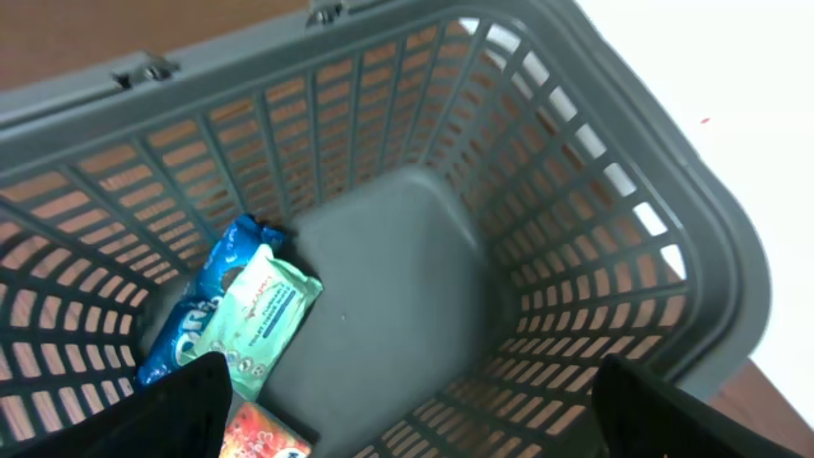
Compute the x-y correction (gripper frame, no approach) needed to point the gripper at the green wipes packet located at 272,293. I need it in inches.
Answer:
left 5.2 inches, down 6.3 inches
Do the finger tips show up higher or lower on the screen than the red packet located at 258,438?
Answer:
higher
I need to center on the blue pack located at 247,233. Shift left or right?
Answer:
left
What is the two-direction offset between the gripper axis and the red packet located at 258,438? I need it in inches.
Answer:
left 5.3 inches, down 10.2 inches
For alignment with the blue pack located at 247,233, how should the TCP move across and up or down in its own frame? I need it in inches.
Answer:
left 6.3 inches, down 4.3 inches
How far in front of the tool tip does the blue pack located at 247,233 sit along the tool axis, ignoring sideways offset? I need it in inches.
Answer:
11.4 inches
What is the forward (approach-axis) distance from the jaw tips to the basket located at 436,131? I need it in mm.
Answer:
366 millimetres
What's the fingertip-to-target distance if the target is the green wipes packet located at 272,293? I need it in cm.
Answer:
33.4 centimetres
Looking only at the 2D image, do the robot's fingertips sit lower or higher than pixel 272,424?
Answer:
higher
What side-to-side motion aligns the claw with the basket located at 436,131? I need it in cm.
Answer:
right 2.8 centimetres
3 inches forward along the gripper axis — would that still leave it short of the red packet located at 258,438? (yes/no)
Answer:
yes
